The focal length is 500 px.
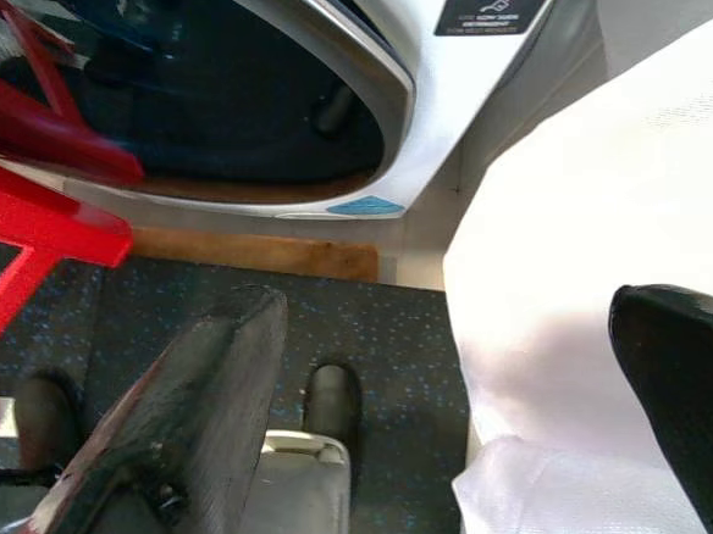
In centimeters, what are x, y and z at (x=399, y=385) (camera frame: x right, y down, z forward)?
(5.7, 15.4, 63.4)

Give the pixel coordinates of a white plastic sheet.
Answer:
(612, 250)

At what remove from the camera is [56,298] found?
0.630 metres

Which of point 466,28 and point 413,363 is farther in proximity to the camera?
point 413,363

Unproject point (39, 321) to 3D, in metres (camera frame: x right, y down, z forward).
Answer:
(-0.402, 0.069, 0.627)

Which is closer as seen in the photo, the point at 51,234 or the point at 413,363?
the point at 51,234

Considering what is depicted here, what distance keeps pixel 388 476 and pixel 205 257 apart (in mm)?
386

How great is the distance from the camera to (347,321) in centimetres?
63.8

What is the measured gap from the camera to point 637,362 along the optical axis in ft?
0.303

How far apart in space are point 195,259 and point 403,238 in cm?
33.4

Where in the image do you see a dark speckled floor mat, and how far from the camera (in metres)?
[381,321], 0.640 metres

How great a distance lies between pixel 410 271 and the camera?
0.813 metres

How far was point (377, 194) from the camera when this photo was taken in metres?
0.548

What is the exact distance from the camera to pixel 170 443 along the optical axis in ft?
0.191

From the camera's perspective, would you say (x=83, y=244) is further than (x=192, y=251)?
No

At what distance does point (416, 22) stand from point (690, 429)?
20.2 centimetres

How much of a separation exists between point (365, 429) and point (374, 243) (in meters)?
0.309

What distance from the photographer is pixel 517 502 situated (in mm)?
166

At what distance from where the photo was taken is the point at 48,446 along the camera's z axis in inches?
22.55
